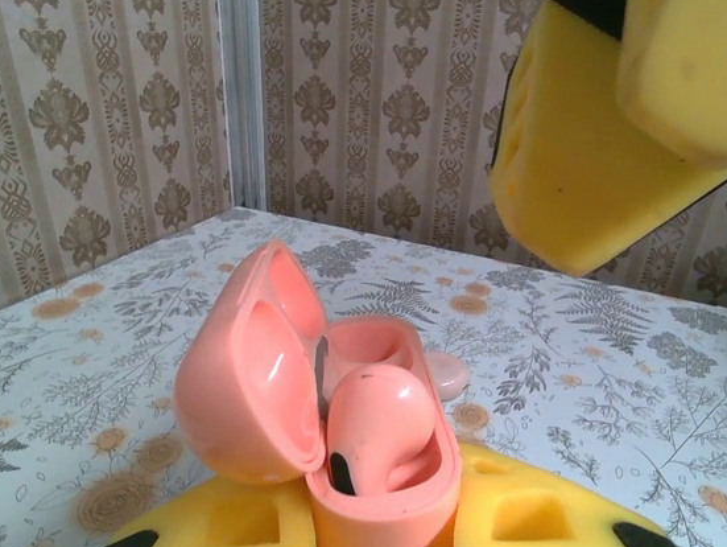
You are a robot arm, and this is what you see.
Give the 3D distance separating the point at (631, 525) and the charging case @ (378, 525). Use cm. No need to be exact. I'd say 3 cm.
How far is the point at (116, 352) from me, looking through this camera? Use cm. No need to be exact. The depth is 44 cm.
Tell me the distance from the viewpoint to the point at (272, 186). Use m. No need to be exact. I'd say 0.84 m.
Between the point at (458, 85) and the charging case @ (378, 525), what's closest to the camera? The nearer one is the charging case @ (378, 525).
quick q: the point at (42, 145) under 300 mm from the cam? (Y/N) N
